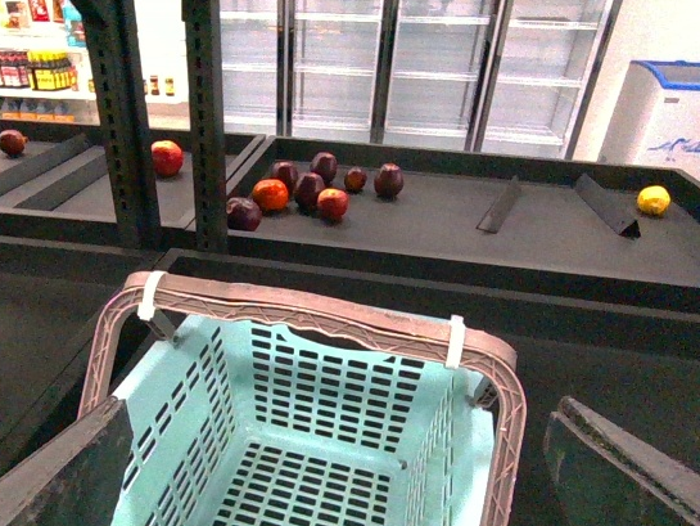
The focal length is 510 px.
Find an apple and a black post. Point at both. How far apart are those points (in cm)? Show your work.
Apple: pixel (333, 201), depth ≈ 121.2 cm
Black post: pixel (199, 61), depth ≈ 75.1 cm
Difference in the image plane ≈ 26.3 cm
Depth difference = 121.2 - 75.1 = 46.1 cm
Total distance = sqrt(difference in the image plane^2 + depth difference^2) = sqrt(26.3^2 + 46.1^2) = 53.1 cm
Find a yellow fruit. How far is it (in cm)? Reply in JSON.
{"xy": [653, 201], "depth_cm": 128.6}
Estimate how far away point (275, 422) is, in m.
0.621
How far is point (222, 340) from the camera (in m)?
0.560
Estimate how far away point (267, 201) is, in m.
1.250
